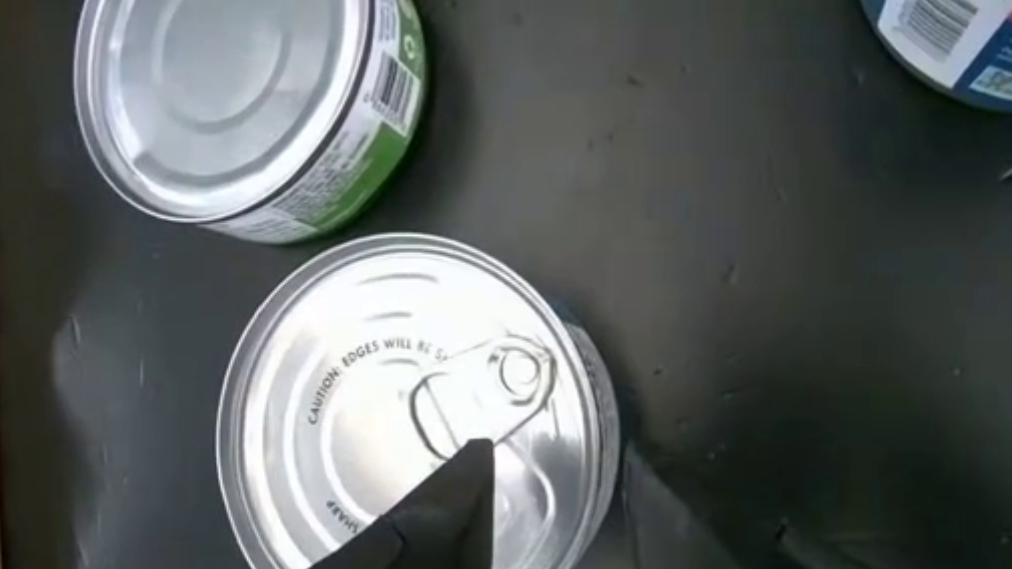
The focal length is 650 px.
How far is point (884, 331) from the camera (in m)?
0.130
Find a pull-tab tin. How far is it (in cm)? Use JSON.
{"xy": [415, 429], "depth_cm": 14.0}
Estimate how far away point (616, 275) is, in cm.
14.9
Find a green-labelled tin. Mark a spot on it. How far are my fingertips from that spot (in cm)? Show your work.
Where the fingertips would meet: at (550, 475), depth ≈ 11.0 cm
Green-labelled tin: at (255, 107), depth ≈ 14.1 cm
Forward = object depth − fingertip depth = 14.1 − 11.0 = 3.1 cm
Right of the fingertips ≈ -6.2 cm
Down from the fingertips ≈ -7.5 cm
Distance = √(forward² + right² + down²) = √(3.1² + (-6.2)² + (-7.5)²) = 10.2 cm
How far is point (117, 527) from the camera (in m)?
0.193
